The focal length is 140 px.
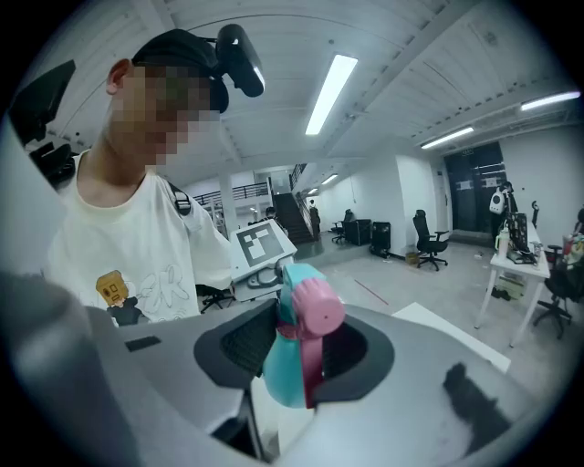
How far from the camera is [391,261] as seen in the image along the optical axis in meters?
2.876

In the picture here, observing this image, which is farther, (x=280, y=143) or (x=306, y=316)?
(x=280, y=143)

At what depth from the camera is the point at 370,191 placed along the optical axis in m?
3.512

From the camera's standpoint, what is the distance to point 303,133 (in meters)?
2.365

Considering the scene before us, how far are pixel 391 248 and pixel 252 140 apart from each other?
4035mm

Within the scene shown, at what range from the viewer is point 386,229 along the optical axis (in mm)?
3097

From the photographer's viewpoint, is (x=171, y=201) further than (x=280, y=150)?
No

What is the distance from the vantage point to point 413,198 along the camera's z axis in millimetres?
2581

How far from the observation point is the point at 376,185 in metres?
3.239

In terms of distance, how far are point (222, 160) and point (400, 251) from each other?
4.707 meters

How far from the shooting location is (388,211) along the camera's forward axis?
9.937 ft

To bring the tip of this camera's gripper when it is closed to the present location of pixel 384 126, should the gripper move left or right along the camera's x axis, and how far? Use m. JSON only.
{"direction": "right", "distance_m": 1.792}

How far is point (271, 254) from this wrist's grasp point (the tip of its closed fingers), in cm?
8.6

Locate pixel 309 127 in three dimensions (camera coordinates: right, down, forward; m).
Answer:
(0.194, -1.449, 1.584)

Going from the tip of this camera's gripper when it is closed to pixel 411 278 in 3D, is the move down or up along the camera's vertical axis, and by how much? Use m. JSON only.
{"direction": "down", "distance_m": 0.756}

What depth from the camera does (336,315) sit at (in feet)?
0.219

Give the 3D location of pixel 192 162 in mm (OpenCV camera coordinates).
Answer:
(-2290, -1585, 2429)

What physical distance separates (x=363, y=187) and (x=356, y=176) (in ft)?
1.550

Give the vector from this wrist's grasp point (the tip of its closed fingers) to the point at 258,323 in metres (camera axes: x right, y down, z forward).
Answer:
(-0.016, 0.003, -0.031)

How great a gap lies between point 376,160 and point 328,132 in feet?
5.068

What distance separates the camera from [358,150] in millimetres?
3154

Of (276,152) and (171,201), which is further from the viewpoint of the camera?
(276,152)

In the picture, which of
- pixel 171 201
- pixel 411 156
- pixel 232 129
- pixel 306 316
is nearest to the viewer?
pixel 306 316

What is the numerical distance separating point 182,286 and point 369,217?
4.307 meters

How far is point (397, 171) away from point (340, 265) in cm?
261.0

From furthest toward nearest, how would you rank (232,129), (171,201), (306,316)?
(232,129) → (171,201) → (306,316)

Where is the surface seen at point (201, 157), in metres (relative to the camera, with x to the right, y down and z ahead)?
(-1.997, -1.632, 2.363)
